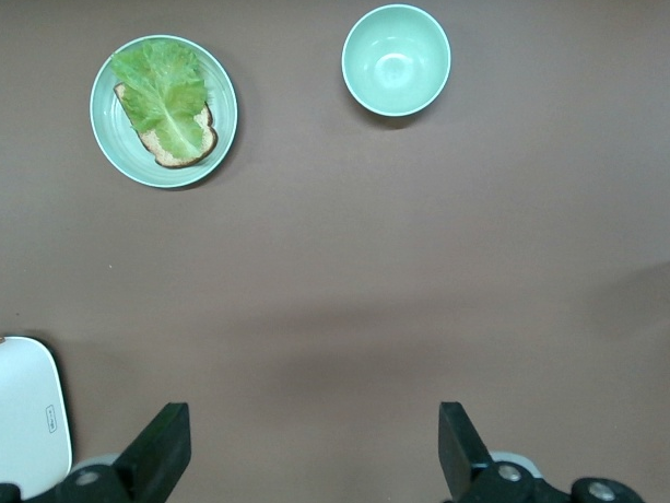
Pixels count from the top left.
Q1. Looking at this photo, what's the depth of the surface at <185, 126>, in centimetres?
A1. It's roughly 56.1 centimetres from the lens.

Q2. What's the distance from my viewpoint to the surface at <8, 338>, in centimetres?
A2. Its depth is about 62.1 centimetres.

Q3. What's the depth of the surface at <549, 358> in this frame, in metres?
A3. Roughly 0.609 metres.

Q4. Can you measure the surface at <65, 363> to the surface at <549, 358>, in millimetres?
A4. Approximately 719 millimetres.

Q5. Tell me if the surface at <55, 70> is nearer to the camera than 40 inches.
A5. yes

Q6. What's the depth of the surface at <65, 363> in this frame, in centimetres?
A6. The camera is 63.7 centimetres from the surface at <65, 363>.

